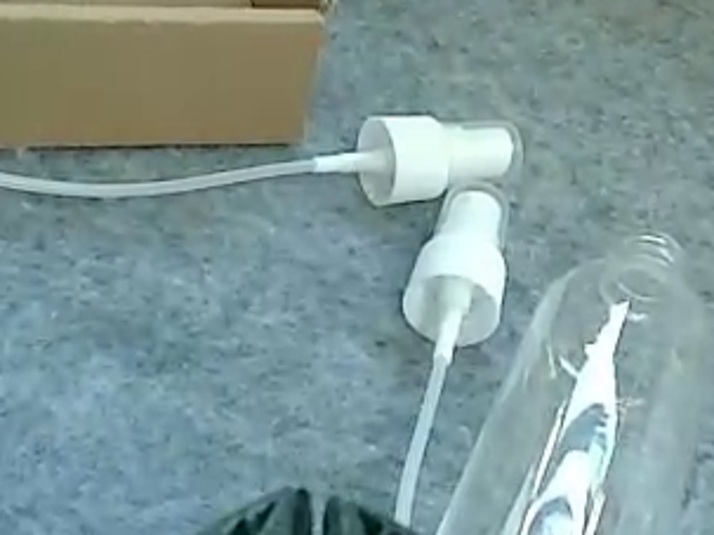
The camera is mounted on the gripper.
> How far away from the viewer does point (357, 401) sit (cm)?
23.9
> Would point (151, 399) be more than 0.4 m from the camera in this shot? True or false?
False
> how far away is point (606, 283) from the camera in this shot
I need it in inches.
11.0
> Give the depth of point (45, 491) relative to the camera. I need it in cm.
21.1
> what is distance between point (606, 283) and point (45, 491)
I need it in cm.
15.0
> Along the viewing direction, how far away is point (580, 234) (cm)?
29.1
